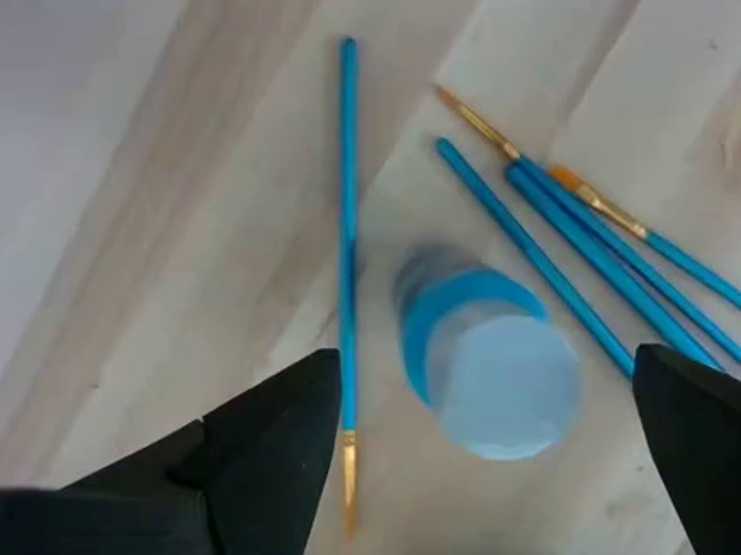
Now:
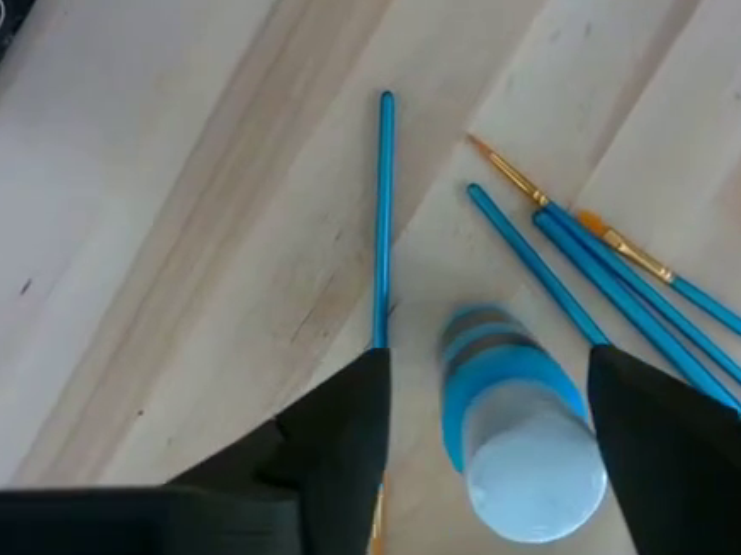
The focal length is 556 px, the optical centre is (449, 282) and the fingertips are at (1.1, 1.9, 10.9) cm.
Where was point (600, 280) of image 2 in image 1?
[574, 237]
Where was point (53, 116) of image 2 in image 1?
out of view
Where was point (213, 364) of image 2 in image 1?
[171, 333]
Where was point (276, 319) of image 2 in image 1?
[236, 286]
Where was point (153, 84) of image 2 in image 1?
[90, 35]
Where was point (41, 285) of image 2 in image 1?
out of view
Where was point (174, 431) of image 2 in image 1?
[132, 403]
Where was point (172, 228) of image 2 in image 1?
[120, 191]
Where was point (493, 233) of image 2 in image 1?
[463, 189]
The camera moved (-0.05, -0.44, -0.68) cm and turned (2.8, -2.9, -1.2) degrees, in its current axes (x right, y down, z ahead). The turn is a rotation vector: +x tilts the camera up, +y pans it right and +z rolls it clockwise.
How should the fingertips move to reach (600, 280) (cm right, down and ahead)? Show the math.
Match in image 1: (574, 237)
Lens distortion: small
With the camera's turn undone = (574, 237) rotated by (-2.8, 2.9, 1.2) degrees = (604, 267)
Disparity in y = 267 - 280 = -13 px
Pixels from centre = 267 - 282 = -15 px
Depth = (focal length × move down - pixels from centre × move ahead) / disparity = (556 × (-0.44) - (-15) × (-0.68)) / (-13) = (-244.64 - 10.2) / (-13) = -254.84 / (-13) = 19.6 cm
Right of the camera = (x - centre x) × depth / focal length = (600 - 449) × 19.6 / 556 = 5.3 cm
Down from the camera = (y - centre y) × depth / focal length = (280 - 282) × 19.6 / 556 = -0.1 cm
From the fingertips = (right, down, depth) - fingertips = (5.3, -0.1, 19.6) - (1.1, 1.9, 10.9) = (4.2, -2.0, 8.7) cm
Between the fingers? no
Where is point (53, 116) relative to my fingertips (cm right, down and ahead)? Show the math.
Match in image 1: out of view, so can't triangulate
Depth by eye ≈ 18.1 cm
Right of the camera ≈ -13.1 cm
Down from the camera ≈ -5.5 cm
From the fingertips = (right, down, depth) - fingertips = (-13.1, -5.5, 18.1) - (1.1, 1.9, 10.9) = (-14.2, -7.4, 7.2) cm
Between the fingers? no
